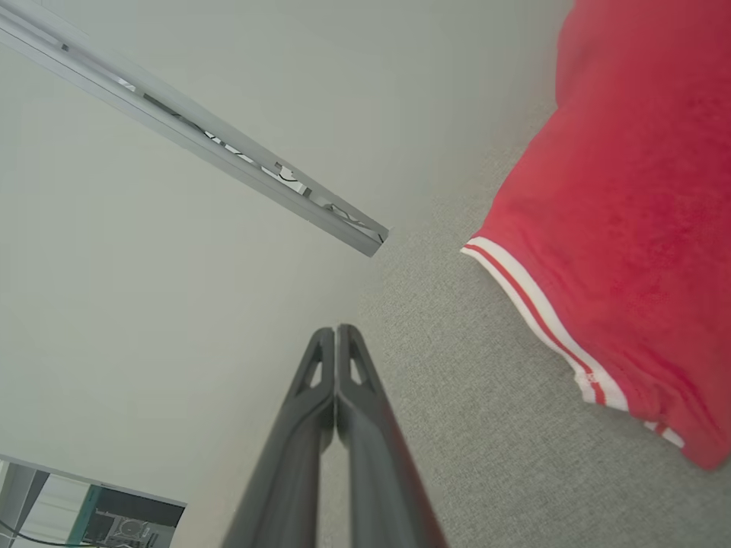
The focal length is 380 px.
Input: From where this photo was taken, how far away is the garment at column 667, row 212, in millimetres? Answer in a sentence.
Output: The garment at column 667, row 212 lies at roughly 157mm from the camera.
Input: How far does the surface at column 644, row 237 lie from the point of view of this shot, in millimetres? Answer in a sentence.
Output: The surface at column 644, row 237 appears at a camera distance of 160mm.
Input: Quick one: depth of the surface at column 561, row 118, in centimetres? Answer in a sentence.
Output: Measured from the camera, the surface at column 561, row 118 is 22.0cm away.
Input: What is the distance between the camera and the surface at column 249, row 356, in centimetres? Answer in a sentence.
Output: The surface at column 249, row 356 has a depth from the camera of 87.1cm.
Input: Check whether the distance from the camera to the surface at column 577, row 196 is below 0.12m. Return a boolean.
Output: False
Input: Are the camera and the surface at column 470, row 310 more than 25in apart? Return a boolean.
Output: False
